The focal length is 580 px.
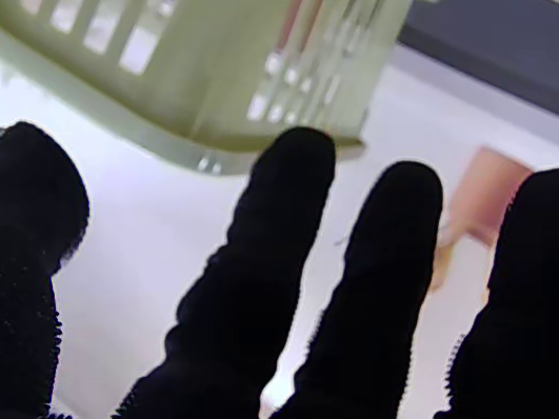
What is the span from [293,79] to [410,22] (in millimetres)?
358

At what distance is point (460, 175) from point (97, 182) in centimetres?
48.5

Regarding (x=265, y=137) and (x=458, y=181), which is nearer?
(x=265, y=137)

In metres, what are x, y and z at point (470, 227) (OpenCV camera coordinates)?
(0.198, 0.019, 0.595)

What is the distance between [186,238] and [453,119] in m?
0.361

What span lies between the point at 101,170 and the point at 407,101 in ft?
1.408

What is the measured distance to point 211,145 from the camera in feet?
0.775

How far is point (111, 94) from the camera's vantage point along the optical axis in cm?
23.6

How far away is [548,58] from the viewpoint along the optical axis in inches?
21.19

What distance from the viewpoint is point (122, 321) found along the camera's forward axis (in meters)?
0.798

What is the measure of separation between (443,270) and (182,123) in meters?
0.443

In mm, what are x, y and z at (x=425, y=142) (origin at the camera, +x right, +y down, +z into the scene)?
(157, -72, 610)

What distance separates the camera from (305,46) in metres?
0.292

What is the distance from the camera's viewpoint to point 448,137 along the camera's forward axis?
0.597 m

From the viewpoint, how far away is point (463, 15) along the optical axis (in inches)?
22.60

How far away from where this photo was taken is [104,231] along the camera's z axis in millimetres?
800

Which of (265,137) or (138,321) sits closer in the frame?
(265,137)

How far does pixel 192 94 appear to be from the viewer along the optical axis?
23.2cm

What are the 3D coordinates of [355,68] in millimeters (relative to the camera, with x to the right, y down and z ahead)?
(50, -93, 376)

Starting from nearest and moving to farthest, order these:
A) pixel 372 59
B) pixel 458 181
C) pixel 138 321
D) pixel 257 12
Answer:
1. pixel 257 12
2. pixel 372 59
3. pixel 458 181
4. pixel 138 321

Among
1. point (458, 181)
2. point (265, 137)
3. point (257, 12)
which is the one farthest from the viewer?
point (458, 181)

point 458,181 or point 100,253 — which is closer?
point 458,181
